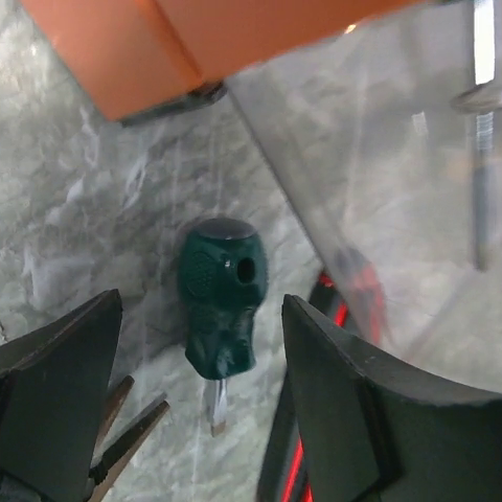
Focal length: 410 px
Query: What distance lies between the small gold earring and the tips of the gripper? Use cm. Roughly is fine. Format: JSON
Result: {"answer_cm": null}
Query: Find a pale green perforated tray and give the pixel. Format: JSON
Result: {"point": null}
